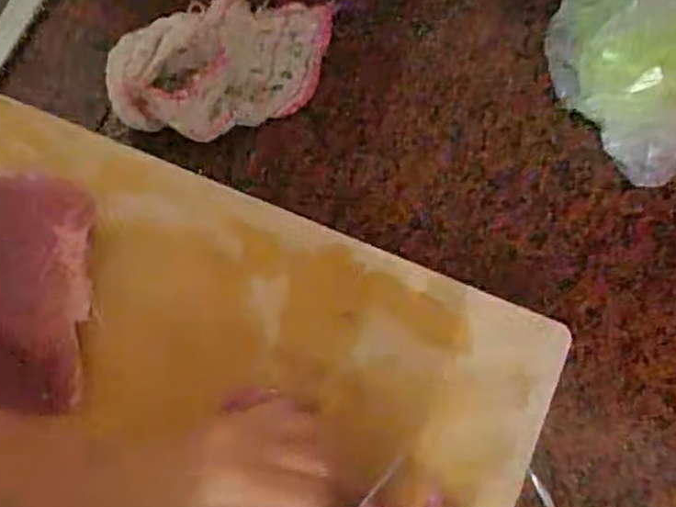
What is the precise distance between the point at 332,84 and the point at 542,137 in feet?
0.474

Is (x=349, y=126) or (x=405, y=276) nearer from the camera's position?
(x=405, y=276)

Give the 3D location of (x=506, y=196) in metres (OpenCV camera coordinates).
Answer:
(0.109, -0.037, 0.474)

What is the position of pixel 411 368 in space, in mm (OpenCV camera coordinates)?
(42, 67, 414)

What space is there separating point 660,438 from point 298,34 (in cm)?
34.8

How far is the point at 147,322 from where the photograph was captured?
417 mm

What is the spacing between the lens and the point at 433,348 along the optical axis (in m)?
0.418

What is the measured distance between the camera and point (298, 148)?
0.480 m

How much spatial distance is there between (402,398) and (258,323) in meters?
0.095

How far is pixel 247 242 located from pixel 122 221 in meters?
0.076

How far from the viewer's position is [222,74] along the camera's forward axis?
46.5cm

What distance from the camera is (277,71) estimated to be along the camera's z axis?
0.490m

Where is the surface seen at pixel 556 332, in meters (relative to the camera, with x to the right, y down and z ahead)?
(0.128, 0.047, 0.423)

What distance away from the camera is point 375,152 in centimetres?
48.5

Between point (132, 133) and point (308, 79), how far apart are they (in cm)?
12.2

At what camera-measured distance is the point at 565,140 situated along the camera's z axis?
1.595 ft

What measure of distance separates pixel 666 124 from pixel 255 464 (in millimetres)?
326

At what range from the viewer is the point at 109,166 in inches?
17.55

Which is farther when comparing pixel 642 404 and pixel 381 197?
pixel 381 197

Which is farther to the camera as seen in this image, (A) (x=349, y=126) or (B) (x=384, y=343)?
(A) (x=349, y=126)

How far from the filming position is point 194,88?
0.450 meters
